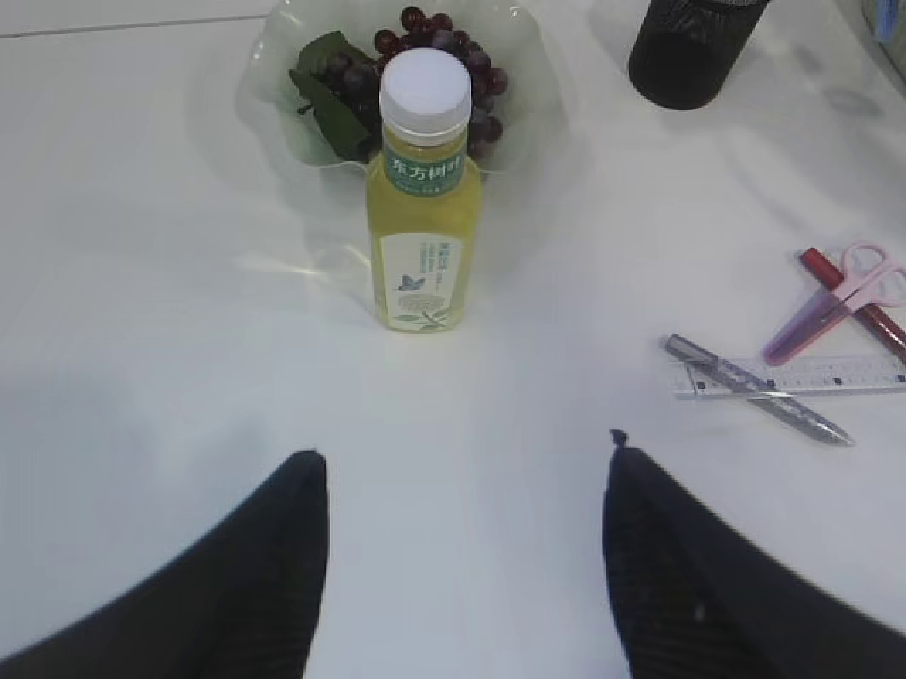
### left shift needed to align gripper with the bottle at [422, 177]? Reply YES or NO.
YES

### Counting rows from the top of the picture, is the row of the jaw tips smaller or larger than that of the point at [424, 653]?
smaller

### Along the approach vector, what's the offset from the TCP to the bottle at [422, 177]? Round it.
about 23 cm

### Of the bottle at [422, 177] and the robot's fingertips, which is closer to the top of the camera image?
the bottle at [422, 177]

